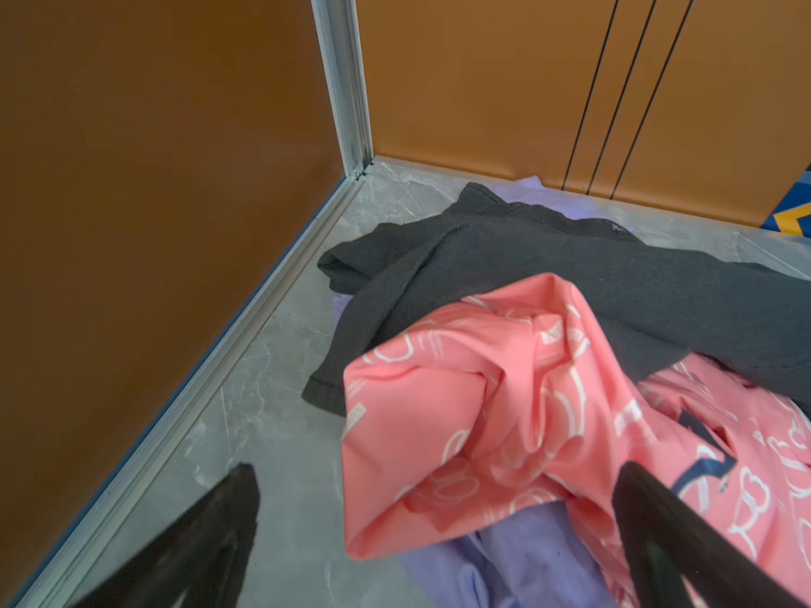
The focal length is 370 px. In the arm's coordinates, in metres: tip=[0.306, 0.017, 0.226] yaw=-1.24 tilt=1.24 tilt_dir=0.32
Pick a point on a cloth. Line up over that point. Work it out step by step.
Cloth: pixel (519, 563)
Going straight down, the gripper lands at: (431, 590)
Gap right in the image ≈ 0.053 m
Gap up in the image ≈ 0.008 m
Image right, in the arm's axes = (cos(yaw), sin(yaw)) = (cos(-1.24), sin(-1.24)) = (0.325, -0.946)
Image up, in the arm's axes = (-sin(yaw), cos(yaw)) = (0.946, 0.325)
Move = gap right * image right + gap up * image up = 0.053 * (0.325, -0.946) + 0.008 * (0.946, 0.325) = (0.025, -0.048) m
Goal = tip + move = (0.306, 0.017) + (0.025, -0.048) = (0.331, -0.031) m
Distance to move = sqrt(0.025^2 + (-0.048)^2) = 0.054 m
Lined up to begin with (within 0.02 m)? 0.054 >= 0.02, so no
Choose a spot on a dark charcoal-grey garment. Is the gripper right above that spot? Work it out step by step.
Dark charcoal-grey garment: pixel (785, 329)
Going straight down, the gripper lands at: (431, 590)
Gap right in the image ≈ 0.254 m
Gap up in the image ≈ 0.126 m
Image right, in the arm's axes = (cos(yaw), sin(yaw)) = (cos(-1.24), sin(-1.24)) = (0.325, -0.946)
Image up, in the arm's axes = (-sin(yaw), cos(yaw)) = (0.946, 0.325)
Move = gap right * image right + gap up * image up = 0.254 * (0.325, -0.946) + 0.126 * (0.946, 0.325) = (0.202, -0.199) m
Goal = tip + move = (0.306, 0.017) + (0.202, -0.199) = (0.508, -0.182) m
Distance to move = sqrt(0.202^2 + (-0.199)^2) = 0.284 m
Lined up (within 0.02 m)? 0.284 >= 0.02, so no
